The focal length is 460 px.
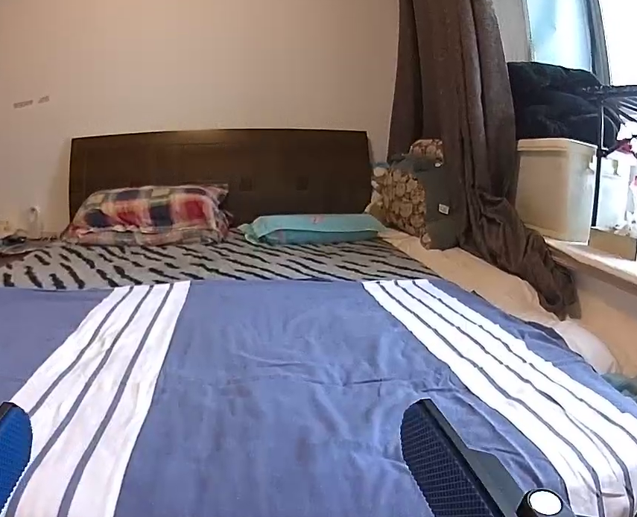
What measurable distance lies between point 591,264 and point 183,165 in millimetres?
1760

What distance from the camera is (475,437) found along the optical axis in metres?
0.487

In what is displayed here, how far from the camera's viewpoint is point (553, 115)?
1388 millimetres

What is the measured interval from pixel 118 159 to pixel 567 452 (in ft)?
7.006

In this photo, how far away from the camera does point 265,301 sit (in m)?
1.009

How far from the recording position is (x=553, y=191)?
1337 millimetres

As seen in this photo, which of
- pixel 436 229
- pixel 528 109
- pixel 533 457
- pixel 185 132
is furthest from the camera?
pixel 185 132

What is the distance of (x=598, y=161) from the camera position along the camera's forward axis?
1.268 metres

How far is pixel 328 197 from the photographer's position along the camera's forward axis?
2.208 m

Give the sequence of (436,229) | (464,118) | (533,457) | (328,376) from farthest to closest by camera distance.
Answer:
(436,229) → (464,118) → (328,376) → (533,457)

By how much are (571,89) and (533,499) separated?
68.44 inches

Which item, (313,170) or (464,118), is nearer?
(464,118)

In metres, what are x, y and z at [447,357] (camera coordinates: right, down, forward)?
(0.221, 0.160, 0.738)

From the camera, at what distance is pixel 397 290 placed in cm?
117.4

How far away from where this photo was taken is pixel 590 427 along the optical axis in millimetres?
489

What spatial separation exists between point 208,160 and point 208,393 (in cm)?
170.3

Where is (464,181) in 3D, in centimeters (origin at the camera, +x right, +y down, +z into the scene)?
(55.8, -28.7, 165.8)

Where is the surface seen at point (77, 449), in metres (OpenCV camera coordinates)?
(-0.247, 0.204, 0.406)

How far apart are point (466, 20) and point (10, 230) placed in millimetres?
2335

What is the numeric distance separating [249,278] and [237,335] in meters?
0.451

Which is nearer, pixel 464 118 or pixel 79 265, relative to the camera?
pixel 79 265

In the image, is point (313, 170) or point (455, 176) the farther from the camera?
point (313, 170)

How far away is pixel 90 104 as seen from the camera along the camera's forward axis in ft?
6.611
